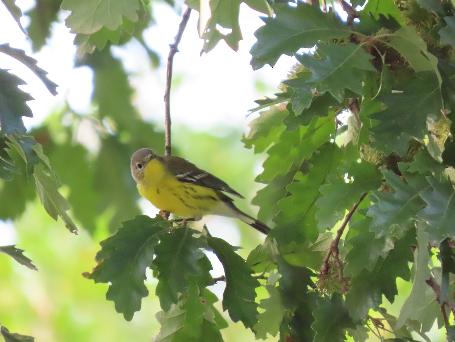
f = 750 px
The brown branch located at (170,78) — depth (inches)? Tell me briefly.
The brown branch located at (170,78) lies at roughly 21.5 inches from the camera.
